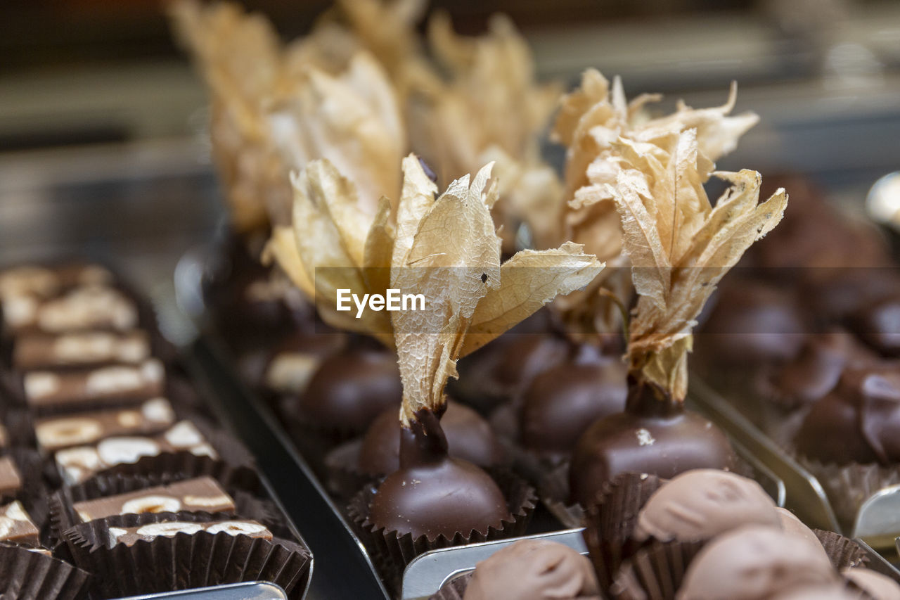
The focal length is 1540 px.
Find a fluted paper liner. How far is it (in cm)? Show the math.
Location: (183, 558)
Endpoints: (71, 551), (309, 565)
Size in pixels = √((309 - 71)² + (565 - 551)²) = 238 px
True size ≈ 3.9 cm
Distance = focal length · true size / size in pixels = 1540 · 3.9 / 238 = 25.2 cm
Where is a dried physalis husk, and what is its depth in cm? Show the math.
Location: (680, 245)
Endpoints: (661, 385), (696, 131)
Size in pixels = √((696 - 661)² + (385 - 131)²) = 256 px
True size ≈ 4.2 cm
Distance = focal length · true size / size in pixels = 1540 · 4.2 / 256 = 25.3 cm
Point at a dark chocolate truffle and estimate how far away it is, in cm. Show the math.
Location: (646, 443)
Endpoints: (572, 461), (716, 427)
Size in pixels = √((716 - 572)² + (461 - 427)²) = 148 px
True size ≈ 2.5 cm
Distance = focal length · true size / size in pixels = 1540 · 2.5 / 148 = 26.0 cm
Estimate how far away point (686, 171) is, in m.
0.253
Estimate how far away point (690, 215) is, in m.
0.253
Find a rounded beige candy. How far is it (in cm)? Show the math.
Location: (755, 567)
Endpoints: (685, 574), (827, 560)
Size in pixels = √((827 - 685)² + (574 - 560)²) = 143 px
True size ≈ 1.9 cm
Distance = focal length · true size / size in pixels = 1540 · 1.9 / 143 = 20.5 cm
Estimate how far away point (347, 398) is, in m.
0.306
